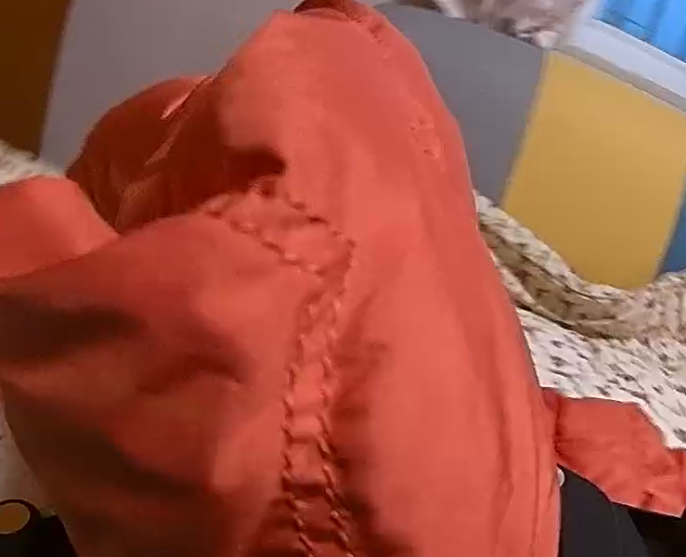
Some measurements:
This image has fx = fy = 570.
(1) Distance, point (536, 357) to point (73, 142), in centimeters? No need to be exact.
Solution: 158 cm
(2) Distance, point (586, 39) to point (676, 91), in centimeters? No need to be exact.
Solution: 30 cm
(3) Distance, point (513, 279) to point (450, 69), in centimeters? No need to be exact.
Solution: 45 cm
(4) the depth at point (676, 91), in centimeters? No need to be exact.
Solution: 133 cm
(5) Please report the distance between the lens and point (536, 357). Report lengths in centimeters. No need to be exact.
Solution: 69 cm
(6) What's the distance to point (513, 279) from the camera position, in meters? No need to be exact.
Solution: 1.09 m
